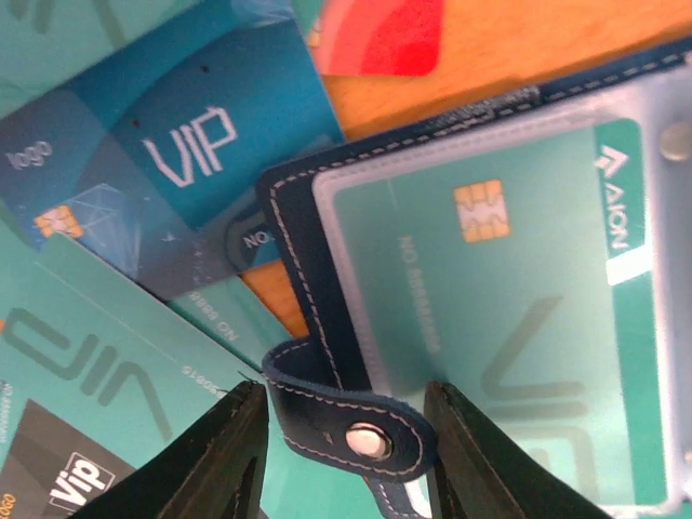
- With y growing downward, would a filter keeping objects whose y is greater than the y of the red VIP card seen at column 359, row 37 keep the teal VIP card seen at column 493, row 269?
A: no
B: yes
- B
- From the camera's view, which side of the red VIP card seen at column 359, row 37 faces away from the teal VIP card seen at column 493, row 269, right or left, so a sideways reach there won't hit the teal VIP card seen at column 493, row 269?
A: left
B: right
- A
- Leave the rightmost of the two items and take the other. Which one gets taken, the teal VIP card seen at column 493, row 269 or the red VIP card seen at column 359, row 37?
A: the teal VIP card
B: the red VIP card
- B
- Pulling a blind down over this picture from the top, which disappears first: the teal VIP card seen at column 493, row 269 or the red VIP card seen at column 359, row 37?
A: the red VIP card
B: the teal VIP card
- A
